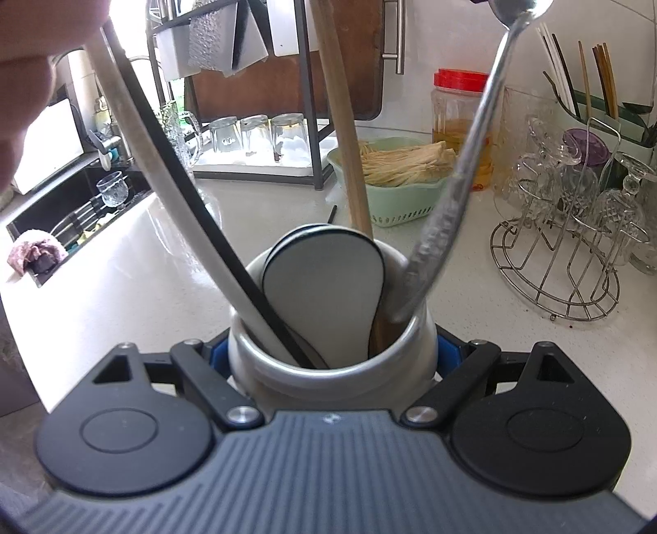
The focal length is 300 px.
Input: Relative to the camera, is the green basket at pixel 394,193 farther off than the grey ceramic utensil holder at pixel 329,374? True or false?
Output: true
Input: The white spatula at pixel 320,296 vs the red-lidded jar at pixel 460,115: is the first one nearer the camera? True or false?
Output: true
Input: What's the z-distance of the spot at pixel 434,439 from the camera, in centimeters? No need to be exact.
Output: 5 cm
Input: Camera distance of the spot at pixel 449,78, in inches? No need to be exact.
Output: 13 in
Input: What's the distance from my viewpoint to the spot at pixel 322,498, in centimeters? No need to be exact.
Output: 4 cm
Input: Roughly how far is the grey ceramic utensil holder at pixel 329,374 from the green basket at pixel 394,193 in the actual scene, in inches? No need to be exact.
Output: 9 in
